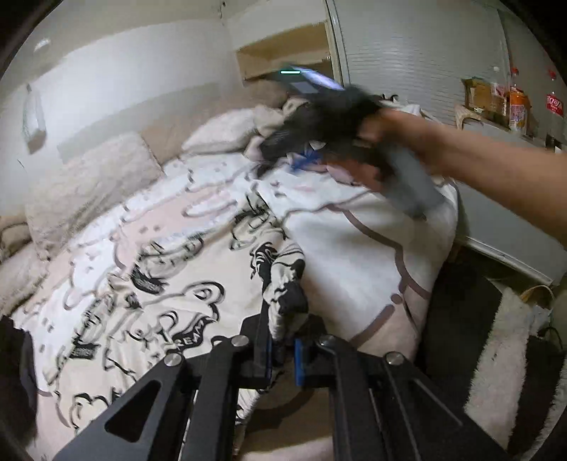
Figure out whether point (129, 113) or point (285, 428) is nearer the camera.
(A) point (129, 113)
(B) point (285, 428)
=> B
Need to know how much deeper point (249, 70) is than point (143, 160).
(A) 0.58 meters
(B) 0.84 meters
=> A
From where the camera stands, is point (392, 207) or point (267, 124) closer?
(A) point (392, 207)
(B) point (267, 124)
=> A
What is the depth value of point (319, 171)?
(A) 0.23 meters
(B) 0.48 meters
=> B
